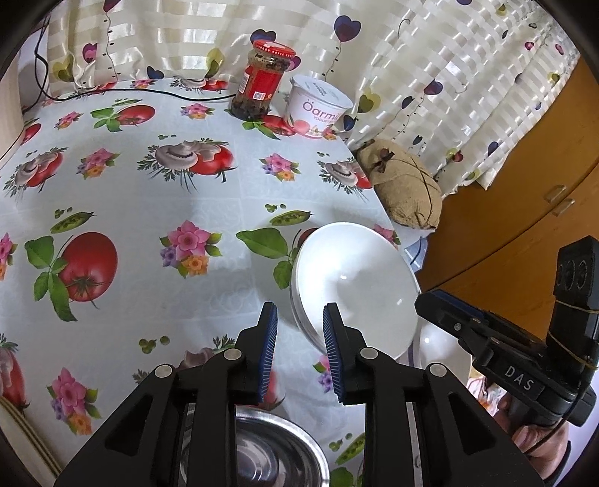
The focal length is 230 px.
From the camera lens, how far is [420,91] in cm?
40.6

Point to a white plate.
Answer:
(437, 348)

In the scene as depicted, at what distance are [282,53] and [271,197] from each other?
0.689 feet

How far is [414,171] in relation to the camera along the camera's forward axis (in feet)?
1.793

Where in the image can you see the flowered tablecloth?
(149, 194)

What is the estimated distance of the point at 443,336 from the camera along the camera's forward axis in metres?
0.217

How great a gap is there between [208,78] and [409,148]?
2.204 ft

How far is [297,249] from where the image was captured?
240 mm

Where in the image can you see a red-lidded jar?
(262,86)

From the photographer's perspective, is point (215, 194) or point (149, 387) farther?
point (215, 194)

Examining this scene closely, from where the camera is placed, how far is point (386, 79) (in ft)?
1.331

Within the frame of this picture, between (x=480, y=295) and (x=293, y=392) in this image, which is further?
(x=480, y=295)

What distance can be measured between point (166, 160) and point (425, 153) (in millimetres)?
824

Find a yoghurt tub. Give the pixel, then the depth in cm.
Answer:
(318, 106), 31.0 cm

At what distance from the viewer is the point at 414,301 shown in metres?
0.173

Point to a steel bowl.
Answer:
(269, 449)

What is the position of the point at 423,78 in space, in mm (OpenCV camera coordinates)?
(299, -408, 367)

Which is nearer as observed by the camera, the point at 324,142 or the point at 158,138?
the point at 158,138

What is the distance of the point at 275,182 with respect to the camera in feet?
0.908

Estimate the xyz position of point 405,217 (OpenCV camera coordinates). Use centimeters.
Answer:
(27.6, -8.6, 54.1)

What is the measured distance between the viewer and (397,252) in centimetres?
18.9

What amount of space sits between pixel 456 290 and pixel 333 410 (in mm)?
884
